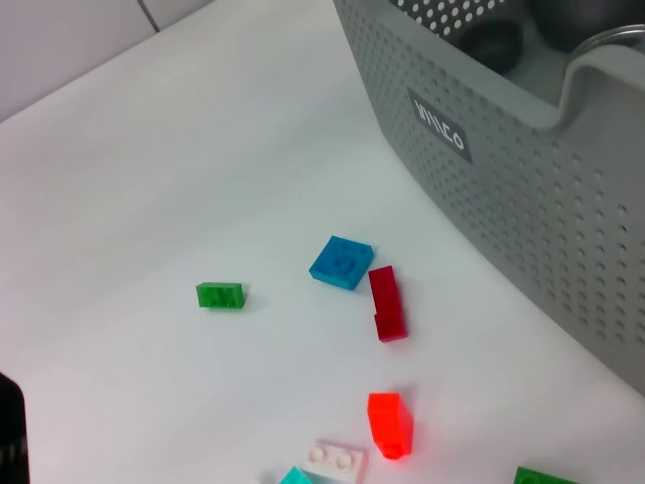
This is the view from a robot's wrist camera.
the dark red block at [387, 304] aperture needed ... 0.016 m.
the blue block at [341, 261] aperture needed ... 0.034 m.
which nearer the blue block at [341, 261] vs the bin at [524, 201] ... The bin.
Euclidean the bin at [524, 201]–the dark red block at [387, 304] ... 0.126 m.
